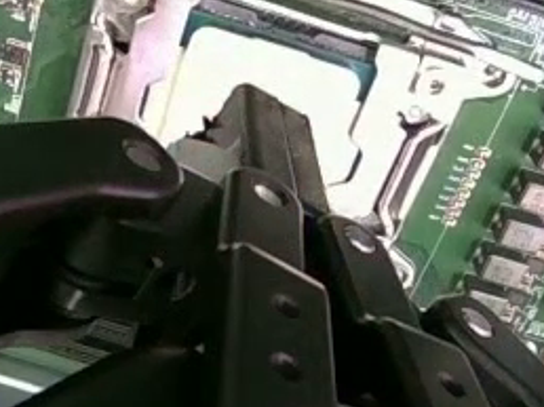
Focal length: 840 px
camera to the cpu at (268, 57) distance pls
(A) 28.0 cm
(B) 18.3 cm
(B) 18.3 cm
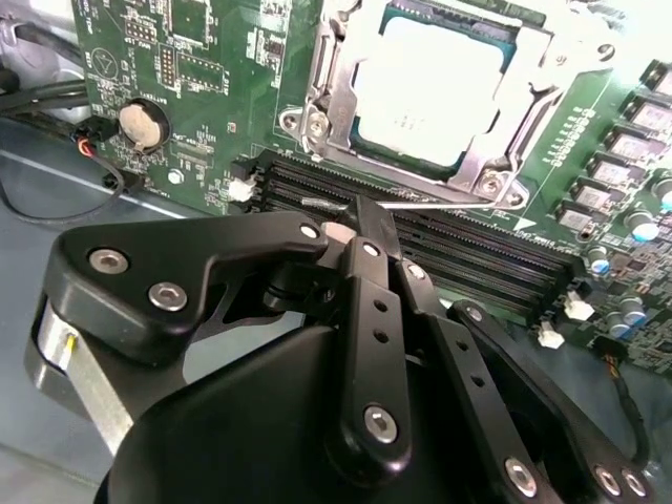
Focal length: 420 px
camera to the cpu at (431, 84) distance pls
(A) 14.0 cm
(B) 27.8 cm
(A) 14.0 cm
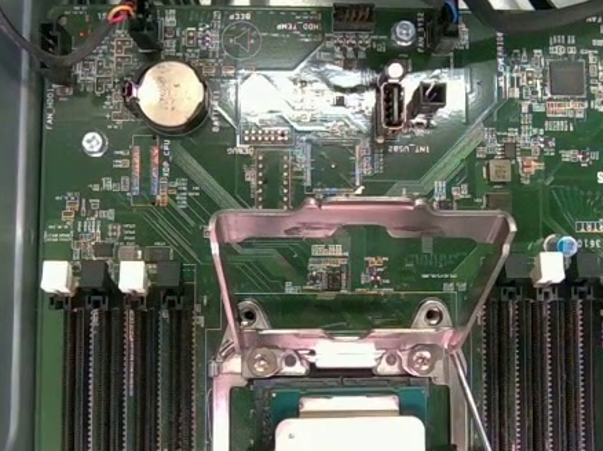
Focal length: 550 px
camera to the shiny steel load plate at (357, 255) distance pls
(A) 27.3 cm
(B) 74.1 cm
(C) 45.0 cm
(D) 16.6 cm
(D) 16.6 cm
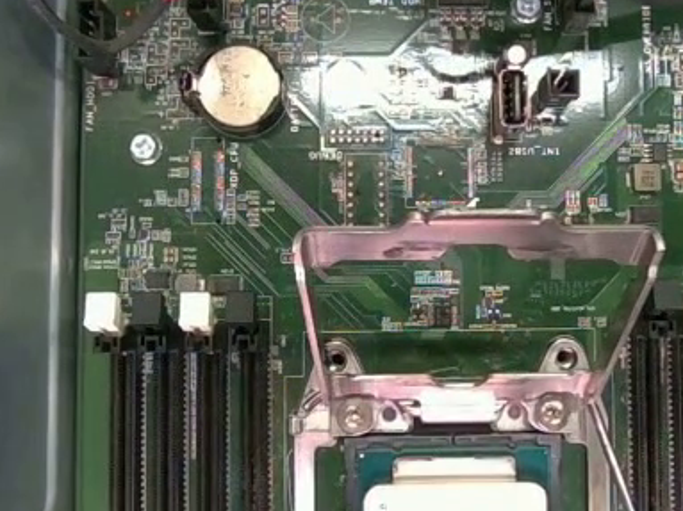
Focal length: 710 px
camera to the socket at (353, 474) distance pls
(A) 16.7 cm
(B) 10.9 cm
(A) 16.7 cm
